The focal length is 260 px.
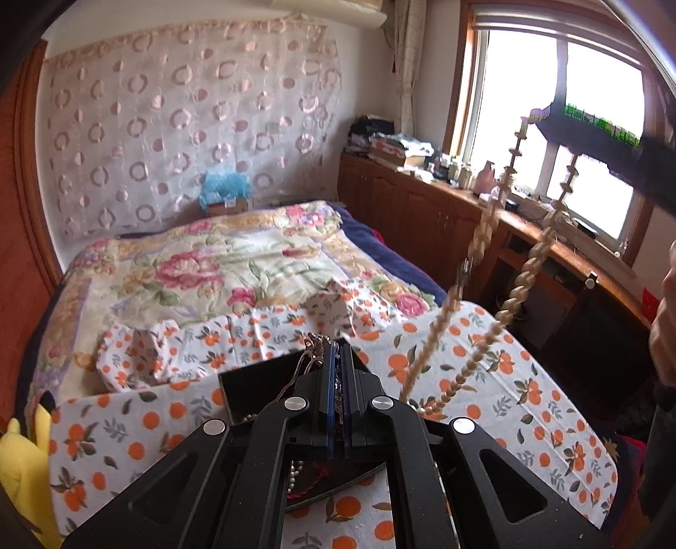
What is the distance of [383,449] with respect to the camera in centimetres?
6.5

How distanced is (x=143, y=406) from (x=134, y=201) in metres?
1.845

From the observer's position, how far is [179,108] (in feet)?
3.866

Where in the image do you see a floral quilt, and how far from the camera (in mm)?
(203, 262), 916 mm

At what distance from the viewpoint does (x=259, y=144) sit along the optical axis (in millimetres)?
1653

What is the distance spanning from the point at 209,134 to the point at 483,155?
197.0 centimetres

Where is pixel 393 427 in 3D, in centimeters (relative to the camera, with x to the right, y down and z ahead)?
(1.6, 4.1, 6.6)

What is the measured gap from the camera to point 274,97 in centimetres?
146.6

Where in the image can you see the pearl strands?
(520, 287)

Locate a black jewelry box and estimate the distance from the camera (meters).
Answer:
[258,380], 0.222 meters

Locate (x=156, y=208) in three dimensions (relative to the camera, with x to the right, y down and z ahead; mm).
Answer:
(-1310, -574, 1489)

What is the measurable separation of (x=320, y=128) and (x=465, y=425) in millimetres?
2146

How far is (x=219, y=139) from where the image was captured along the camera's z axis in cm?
149.2

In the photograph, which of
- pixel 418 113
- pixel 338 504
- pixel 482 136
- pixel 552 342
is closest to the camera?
pixel 338 504

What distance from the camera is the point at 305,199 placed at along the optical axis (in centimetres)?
206.7

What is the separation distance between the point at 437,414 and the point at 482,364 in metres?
0.114

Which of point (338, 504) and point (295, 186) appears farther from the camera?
point (295, 186)

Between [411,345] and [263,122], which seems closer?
[411,345]

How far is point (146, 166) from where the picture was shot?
4.170 feet

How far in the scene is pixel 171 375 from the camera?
0.495 metres

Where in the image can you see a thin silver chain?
(315,342)
